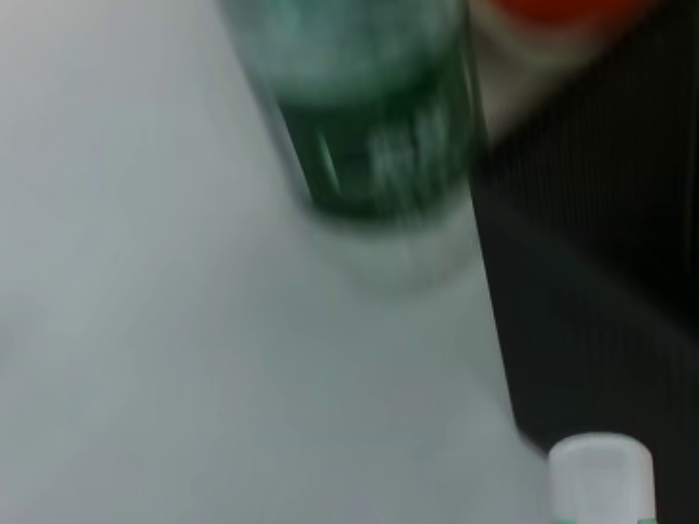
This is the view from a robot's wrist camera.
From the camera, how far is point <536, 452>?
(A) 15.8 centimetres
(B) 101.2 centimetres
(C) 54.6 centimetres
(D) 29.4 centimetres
D
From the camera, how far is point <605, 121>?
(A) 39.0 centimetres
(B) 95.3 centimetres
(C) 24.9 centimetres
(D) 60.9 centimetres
C
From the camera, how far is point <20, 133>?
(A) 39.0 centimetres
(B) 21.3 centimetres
A
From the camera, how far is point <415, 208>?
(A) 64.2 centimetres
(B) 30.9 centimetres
B
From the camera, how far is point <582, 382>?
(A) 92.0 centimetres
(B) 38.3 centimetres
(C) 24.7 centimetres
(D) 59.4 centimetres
C
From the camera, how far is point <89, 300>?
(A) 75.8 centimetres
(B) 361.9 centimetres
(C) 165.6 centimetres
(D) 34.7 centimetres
D
